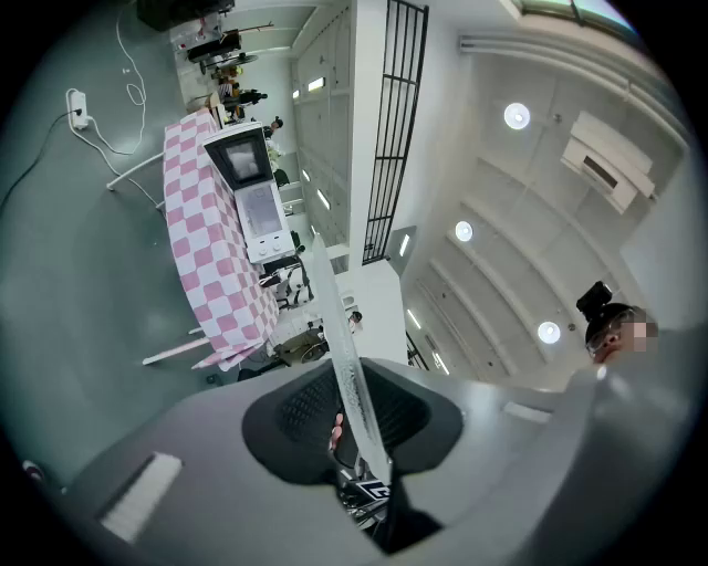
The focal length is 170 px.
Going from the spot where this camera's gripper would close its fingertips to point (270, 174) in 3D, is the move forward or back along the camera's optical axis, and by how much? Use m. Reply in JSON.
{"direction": "forward", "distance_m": 0.700}

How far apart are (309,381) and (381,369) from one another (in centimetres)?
4.0

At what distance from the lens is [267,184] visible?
0.852 m

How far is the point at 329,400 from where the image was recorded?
90mm

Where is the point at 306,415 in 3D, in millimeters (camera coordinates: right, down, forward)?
(-23, 68, 70)

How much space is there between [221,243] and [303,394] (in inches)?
29.98

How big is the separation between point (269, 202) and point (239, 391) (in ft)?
3.492

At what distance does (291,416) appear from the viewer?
6.0 centimetres

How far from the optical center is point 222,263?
596 mm

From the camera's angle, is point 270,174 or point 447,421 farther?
point 270,174

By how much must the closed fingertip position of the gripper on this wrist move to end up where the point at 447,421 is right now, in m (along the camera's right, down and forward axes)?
(0.026, -0.004, -0.066)

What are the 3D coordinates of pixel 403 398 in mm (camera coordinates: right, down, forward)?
(24, 56, 68)

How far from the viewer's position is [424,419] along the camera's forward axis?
5.3cm

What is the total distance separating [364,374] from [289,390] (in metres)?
0.048

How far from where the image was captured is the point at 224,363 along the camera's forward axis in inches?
28.28

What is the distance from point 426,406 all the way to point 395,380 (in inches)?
0.88

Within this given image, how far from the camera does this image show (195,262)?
55.6 cm

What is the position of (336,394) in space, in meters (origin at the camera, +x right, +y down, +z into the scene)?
(-0.010, 0.074, 0.097)

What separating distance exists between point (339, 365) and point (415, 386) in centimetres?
5.0

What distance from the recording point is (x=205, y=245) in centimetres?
56.7

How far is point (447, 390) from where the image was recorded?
0.062 metres
